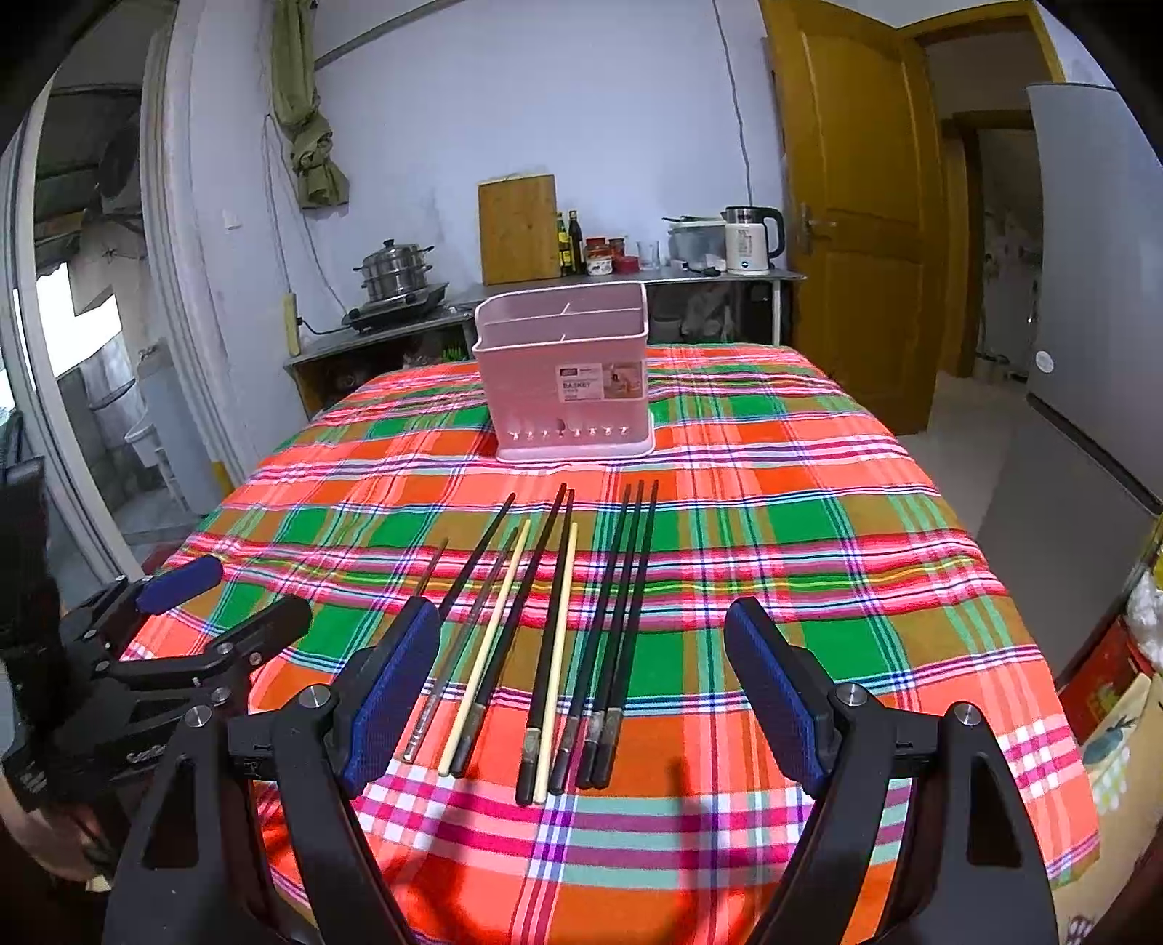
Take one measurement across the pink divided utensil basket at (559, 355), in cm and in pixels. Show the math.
Physical span ≈ 13.9 cm
Edge pixels: (482, 378), (646, 368)
Span in pixels = √((646 − 482)² + (378 − 368)²) = 164 px
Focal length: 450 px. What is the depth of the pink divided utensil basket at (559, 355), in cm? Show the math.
Depth = focal length × physical span / span in pixels = 450 × 13.9 / 164 = 38.1 cm
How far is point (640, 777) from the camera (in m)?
0.161
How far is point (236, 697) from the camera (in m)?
0.095
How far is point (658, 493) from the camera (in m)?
0.339
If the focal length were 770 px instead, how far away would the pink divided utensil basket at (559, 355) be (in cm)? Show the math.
Depth = focal length × physical span / span in pixels = 770 × 13.9 / 164 = 65.3 cm
